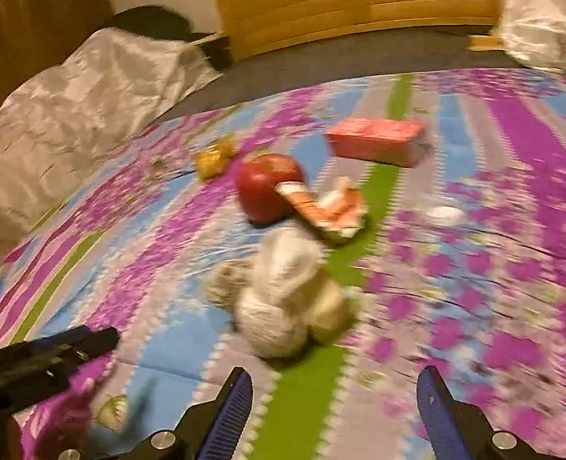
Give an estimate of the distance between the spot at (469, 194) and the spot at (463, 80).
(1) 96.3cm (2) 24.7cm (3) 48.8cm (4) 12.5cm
(3) 48.8cm
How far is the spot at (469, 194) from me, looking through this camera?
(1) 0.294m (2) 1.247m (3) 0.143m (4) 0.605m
(1) 0.294m
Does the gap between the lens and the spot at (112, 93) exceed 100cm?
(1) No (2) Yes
(2) Yes
